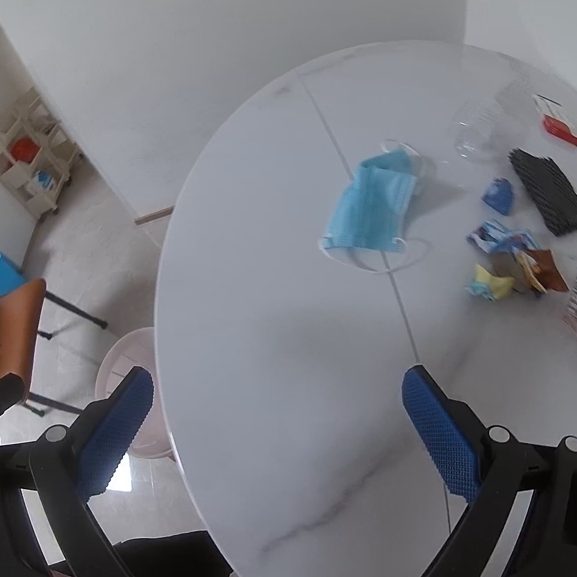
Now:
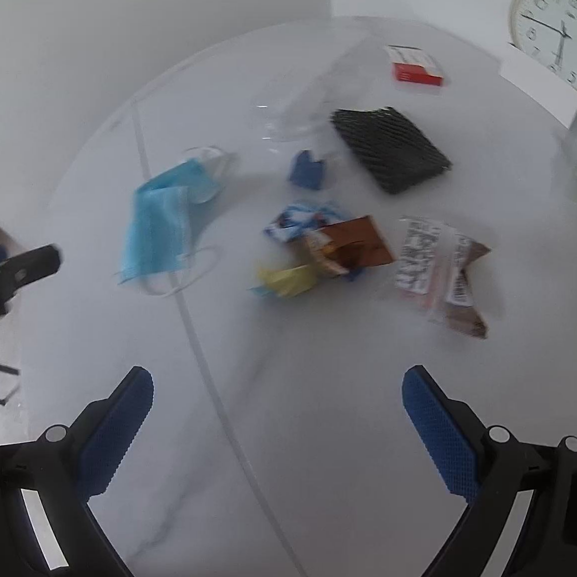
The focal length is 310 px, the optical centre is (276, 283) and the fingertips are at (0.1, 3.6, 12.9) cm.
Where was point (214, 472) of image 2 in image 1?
[407, 452]
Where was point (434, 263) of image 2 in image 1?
out of view
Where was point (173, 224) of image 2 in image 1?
[391, 207]
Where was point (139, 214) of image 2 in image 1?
[364, 188]
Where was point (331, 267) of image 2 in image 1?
[537, 285]
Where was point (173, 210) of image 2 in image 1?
[395, 194]
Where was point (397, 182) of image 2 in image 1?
[561, 227]
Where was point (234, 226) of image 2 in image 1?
[440, 226]
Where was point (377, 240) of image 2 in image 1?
[556, 271]
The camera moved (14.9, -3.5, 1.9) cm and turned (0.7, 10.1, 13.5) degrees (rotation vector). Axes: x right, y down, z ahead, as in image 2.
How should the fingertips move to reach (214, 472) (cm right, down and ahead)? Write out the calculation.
Match in image 1: (407, 452)
Lens distortion: too large to triangulate
Depth by eye ≈ 20.8 cm
Right of the camera ≈ -4.9 cm
Down from the camera ≈ 14.9 cm
From the fingertips = (right, down, depth) - fingertips = (-4.9, 14.9, 20.8) - (0.1, 3.6, 12.9) = (-5.0, 11.3, 7.9) cm
Is that point where the fingertips would close? no
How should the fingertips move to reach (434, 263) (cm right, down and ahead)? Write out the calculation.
Match in image 1: out of view, so can't triangulate
Depth by eye ≈ 21.4 cm
Right of the camera ≈ 12.0 cm
Down from the camera ≈ -1.5 cm
From the fingertips = (right, down, depth) - fingertips = (12.0, -1.5, 21.4) - (0.1, 3.6, 12.9) = (11.9, -5.1, 8.5) cm
Is that point where the fingertips would close? no
